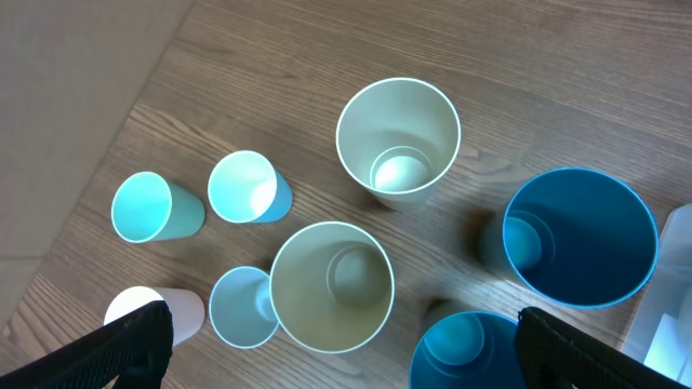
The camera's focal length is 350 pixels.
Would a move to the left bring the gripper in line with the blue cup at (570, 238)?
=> No.
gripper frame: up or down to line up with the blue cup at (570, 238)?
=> Down.
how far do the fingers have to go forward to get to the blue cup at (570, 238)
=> About 18.7 centimetres.
